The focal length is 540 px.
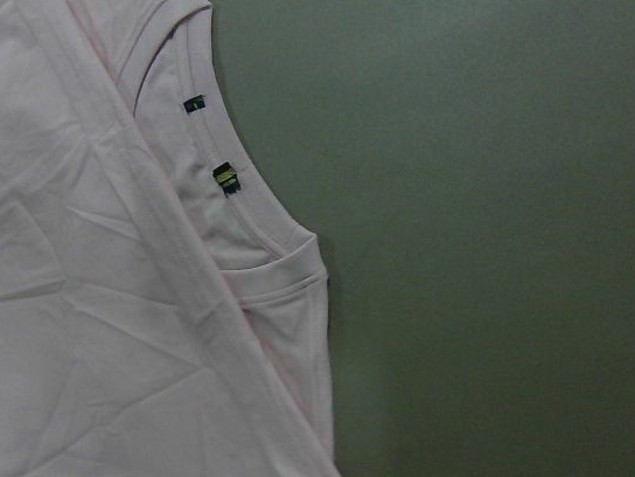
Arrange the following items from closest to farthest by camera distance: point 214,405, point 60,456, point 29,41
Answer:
point 214,405
point 60,456
point 29,41

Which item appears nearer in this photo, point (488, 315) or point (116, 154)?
point (488, 315)

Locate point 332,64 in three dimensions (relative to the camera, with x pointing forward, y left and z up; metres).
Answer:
(0.301, -0.008, 0.096)

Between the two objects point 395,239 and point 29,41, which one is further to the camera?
point 29,41

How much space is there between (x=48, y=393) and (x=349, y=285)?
0.20 meters

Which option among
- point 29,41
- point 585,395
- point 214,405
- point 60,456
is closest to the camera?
point 585,395

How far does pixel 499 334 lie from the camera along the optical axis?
0.27 m

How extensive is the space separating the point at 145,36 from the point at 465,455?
0.978 feet

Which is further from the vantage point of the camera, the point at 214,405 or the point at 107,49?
the point at 107,49

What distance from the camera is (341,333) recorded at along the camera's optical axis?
29.3 centimetres

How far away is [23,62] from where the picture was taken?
350mm

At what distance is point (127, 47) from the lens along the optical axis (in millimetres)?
331

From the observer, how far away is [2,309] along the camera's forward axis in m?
0.34

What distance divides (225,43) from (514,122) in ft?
0.55

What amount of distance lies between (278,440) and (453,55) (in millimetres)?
227

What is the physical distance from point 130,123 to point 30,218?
0.298 ft

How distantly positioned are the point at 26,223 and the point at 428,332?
259 millimetres

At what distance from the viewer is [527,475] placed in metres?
0.26

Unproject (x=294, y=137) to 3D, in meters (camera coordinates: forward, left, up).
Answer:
(0.304, 0.013, 0.057)

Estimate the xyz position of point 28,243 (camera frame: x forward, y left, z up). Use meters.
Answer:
(0.343, 0.185, -0.003)

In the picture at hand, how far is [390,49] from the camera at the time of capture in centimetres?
29.3

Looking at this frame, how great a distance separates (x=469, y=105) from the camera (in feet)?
0.92

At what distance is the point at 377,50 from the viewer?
29.5 cm
